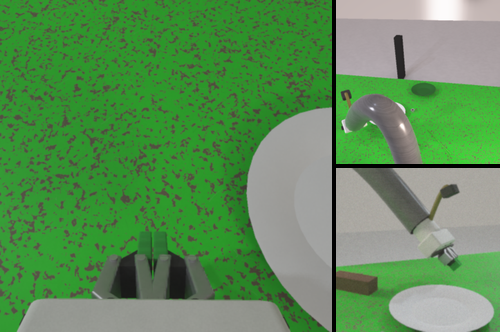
**Question:** how far past pixel (71, 226) is pixel (254, 123), depth-wise
**Answer:** About 5.6 cm

**Question:** how far past pixel (12, 233) is pixel (305, 28), depth-wise
**Answer:** About 12.8 cm

**Question:** Quick check: how far is pixel (70, 206) from pixel (305, 28)?
**Answer:** About 33.8 cm

**Question:** Depth of pixel (68, 241) from the viewer?
**Answer:** About 20.2 cm

**Question:** What distance is pixel (136, 226) from the camera at?
**Answer:** About 21.1 cm

**Question:** how far apart pixel (254, 123) and pixel (68, 241)
**Answer:** About 20.1 cm

**Question:** Estimate the distance from the camera to pixel (70, 206).
**Answer:** About 21.5 cm

